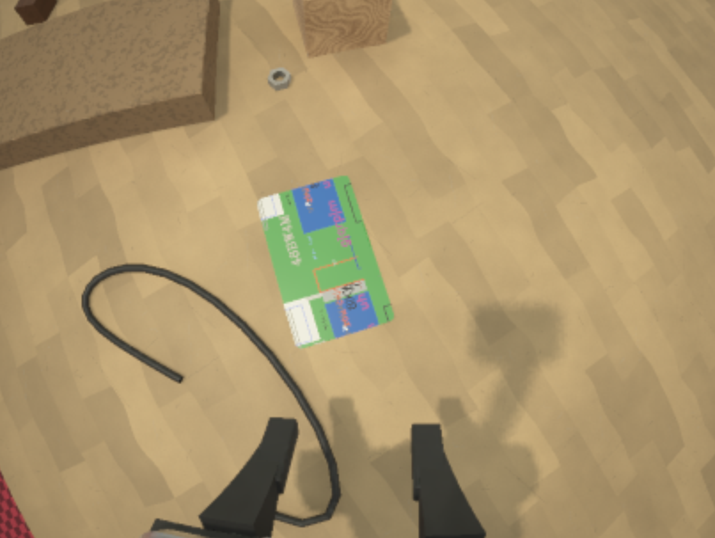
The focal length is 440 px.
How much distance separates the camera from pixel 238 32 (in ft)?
0.880

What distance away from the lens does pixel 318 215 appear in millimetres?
241

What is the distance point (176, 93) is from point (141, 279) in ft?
0.350

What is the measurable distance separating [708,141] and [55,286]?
0.485m

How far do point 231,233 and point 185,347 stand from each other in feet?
0.221

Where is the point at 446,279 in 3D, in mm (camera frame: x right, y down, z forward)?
(48, 6, 237)

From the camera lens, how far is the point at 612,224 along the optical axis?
24.8 cm

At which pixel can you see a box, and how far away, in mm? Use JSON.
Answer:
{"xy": [100, 75], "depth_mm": 224}

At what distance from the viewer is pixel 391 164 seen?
250 mm

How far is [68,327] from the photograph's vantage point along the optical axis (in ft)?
0.731

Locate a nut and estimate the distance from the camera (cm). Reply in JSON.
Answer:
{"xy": [279, 75], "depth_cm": 25.9}

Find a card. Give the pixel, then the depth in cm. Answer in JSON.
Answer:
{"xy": [323, 261], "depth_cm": 23.6}

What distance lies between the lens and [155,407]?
21.6 centimetres

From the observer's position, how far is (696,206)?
0.255m

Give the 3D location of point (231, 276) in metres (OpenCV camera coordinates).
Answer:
(-0.068, 0.004, 0.233)

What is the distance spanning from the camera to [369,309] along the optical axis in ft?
0.759
